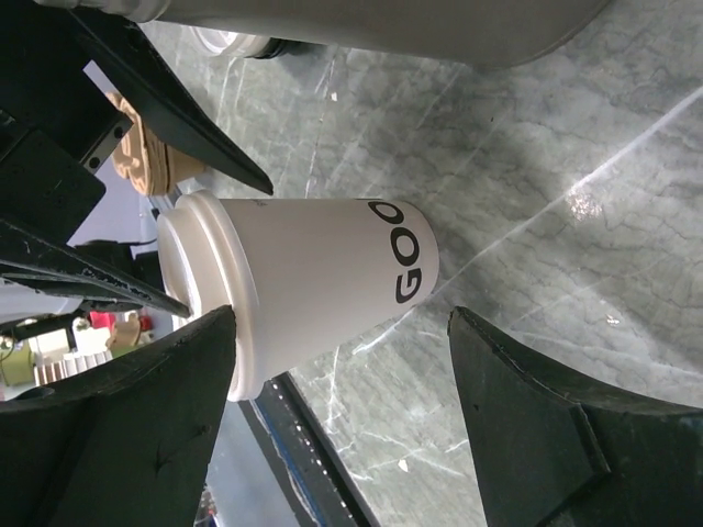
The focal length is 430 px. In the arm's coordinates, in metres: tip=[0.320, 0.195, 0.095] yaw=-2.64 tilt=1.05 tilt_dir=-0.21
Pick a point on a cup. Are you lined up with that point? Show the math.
Cup: at (311, 273)
Spot straight below the gripper: (496, 272)
Offset right in the image ≈ -0.027 m
Offset up in the image ≈ 0.008 m
Image right, in the arm's axes = (cos(yaw), sin(yaw)) = (cos(-2.64), sin(-2.64)) = (-0.877, -0.481)
Image up, in the arm's axes = (-sin(yaw), cos(yaw)) = (0.481, -0.877)
Move = offset right × image right + offset up × image up = -0.027 × (-0.877, -0.481) + 0.008 × (0.481, -0.877) = (0.028, 0.006) m
New position = tip + move = (0.320, 0.195) + (0.028, 0.006) = (0.348, 0.201) m
Distance to move = √(0.028² + 0.006²) = 0.029 m
Lined up (within 0.02 m)? 0.029 ≥ 0.02, so no
